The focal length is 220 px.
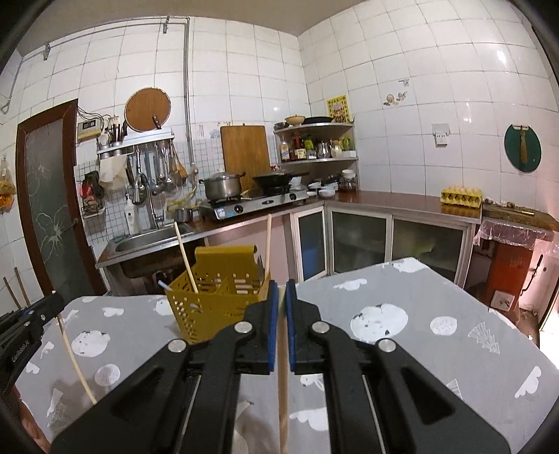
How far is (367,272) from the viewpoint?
49.8cm

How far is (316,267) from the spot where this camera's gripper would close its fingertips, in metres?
1.58

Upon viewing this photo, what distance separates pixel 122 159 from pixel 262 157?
1.18 m

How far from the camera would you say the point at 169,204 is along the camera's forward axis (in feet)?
4.61

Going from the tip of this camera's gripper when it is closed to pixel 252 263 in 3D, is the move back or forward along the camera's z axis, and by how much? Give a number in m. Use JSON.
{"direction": "forward", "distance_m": 0.200}

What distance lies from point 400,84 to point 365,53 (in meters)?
0.48

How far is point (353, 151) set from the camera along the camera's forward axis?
1.81 meters

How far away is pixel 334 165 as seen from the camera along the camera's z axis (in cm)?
200.5

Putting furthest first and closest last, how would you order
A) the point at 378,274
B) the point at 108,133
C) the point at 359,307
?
the point at 108,133, the point at 378,274, the point at 359,307

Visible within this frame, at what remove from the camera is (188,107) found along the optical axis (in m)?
1.39

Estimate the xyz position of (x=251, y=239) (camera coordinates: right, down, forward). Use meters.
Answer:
(-0.176, 0.064, 1.321)

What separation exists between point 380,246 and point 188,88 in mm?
1869

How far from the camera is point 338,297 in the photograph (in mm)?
424

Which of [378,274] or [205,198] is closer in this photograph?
[378,274]

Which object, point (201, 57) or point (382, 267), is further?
point (201, 57)

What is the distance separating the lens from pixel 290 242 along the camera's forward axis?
1.49 m

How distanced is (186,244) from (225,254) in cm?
90.9

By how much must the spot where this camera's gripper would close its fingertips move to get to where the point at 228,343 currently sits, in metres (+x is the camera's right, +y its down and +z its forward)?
(-0.020, 0.005, -0.060)

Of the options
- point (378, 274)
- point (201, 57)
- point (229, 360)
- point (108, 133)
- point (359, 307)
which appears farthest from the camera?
point (201, 57)

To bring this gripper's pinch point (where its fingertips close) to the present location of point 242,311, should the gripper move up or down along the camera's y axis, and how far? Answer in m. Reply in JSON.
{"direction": "down", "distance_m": 0.072}

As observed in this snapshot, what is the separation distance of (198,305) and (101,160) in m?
1.36

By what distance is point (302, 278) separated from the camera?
157.6 centimetres

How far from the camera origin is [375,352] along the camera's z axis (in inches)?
2.54

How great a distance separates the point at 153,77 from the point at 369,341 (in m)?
1.98

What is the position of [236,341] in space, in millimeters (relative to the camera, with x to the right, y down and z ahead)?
(-16, 41, 71)

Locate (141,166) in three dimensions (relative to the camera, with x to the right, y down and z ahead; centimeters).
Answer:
(-97.2, -44.0, 123.3)

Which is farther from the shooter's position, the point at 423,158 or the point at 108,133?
the point at 423,158
